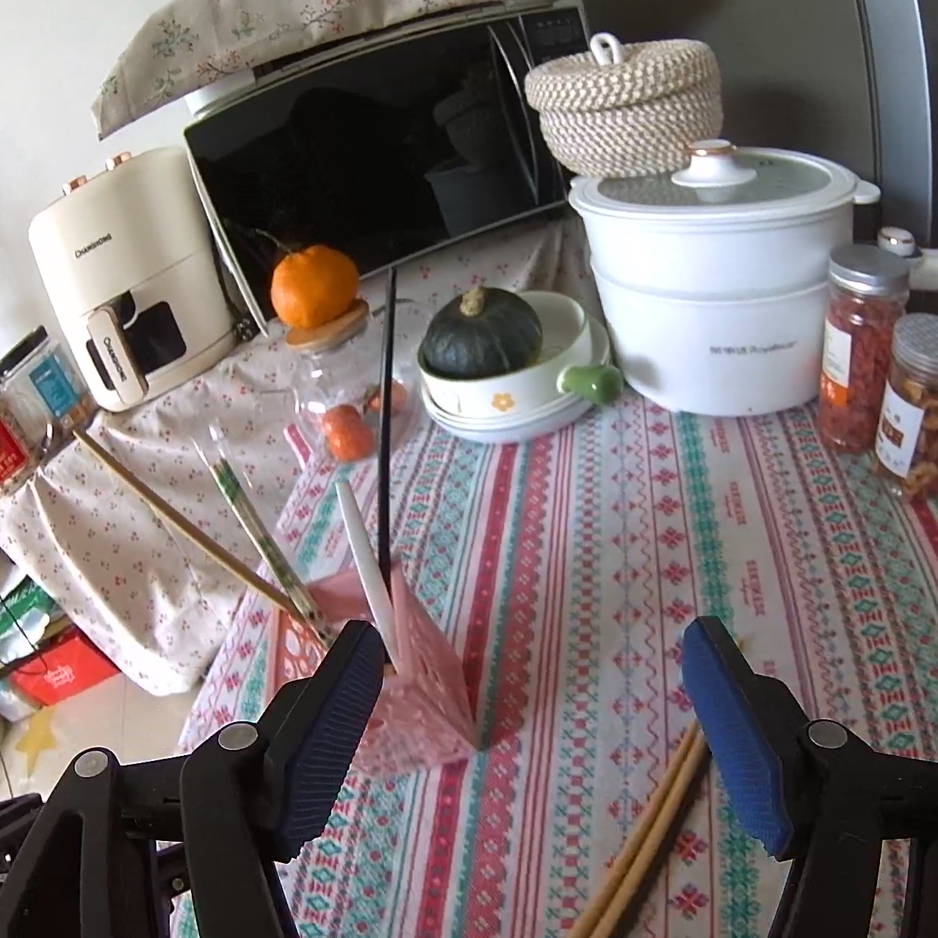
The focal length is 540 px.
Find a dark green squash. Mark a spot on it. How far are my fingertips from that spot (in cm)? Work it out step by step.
Where the fingertips would meet: at (539, 626), depth ≈ 12.9 cm
Dark green squash: at (489, 333), depth ≈ 42.7 cm
Ahead = object depth - fingertip depth = 42.7 - 12.9 = 29.8 cm
Right of the fingertips ≈ -3.8 cm
Down from the fingertips ≈ -15.3 cm
Total distance = √(ahead² + right² + down²) = √(29.8² + (-3.8)² + (-15.3)²) = 33.7 cm
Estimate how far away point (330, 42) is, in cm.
39.0
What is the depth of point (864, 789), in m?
0.061
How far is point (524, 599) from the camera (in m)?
0.351
